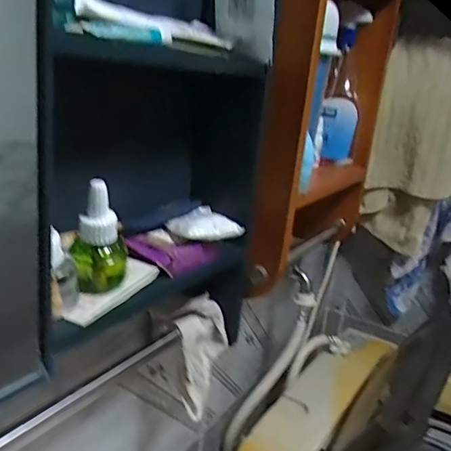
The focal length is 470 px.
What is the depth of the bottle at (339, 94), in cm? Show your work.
Endpoints: (356, 28), (329, 162)
Actual size ≈ 20.4 cm
Apparent size = √((356 - 329)² + (162 - 28)²) = 137 px
Depth = focal length · actual size / apparent size = 470 · 20.4 / 137 = 70.0 cm
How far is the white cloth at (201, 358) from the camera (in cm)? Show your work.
Endpoints: (190, 301), (201, 419)
Actual size ≈ 14.0 cm
Apparent size = √((201 - 190)² + (419 - 301)²) = 119 px
Depth = focal length · actual size / apparent size = 470 · 14.0 / 119 = 55.3 cm
